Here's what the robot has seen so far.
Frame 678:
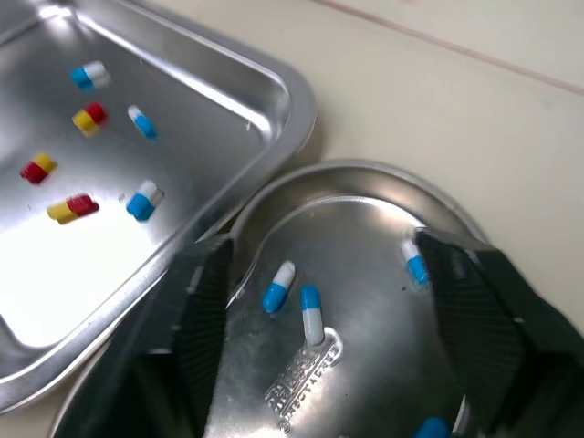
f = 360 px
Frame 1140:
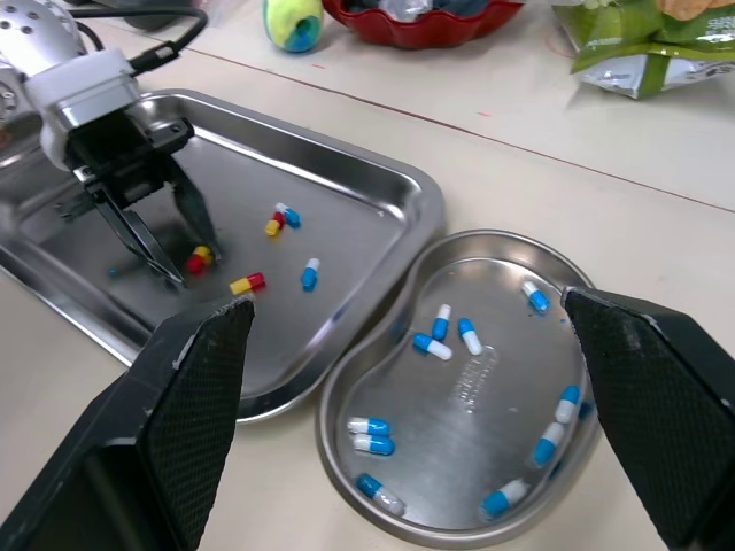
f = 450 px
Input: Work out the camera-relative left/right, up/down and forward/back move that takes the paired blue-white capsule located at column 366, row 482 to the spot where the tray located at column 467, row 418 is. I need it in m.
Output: 0.050 to the right, 0.020 up and 0.025 forward
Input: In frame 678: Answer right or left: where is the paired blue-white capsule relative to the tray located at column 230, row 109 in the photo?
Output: left
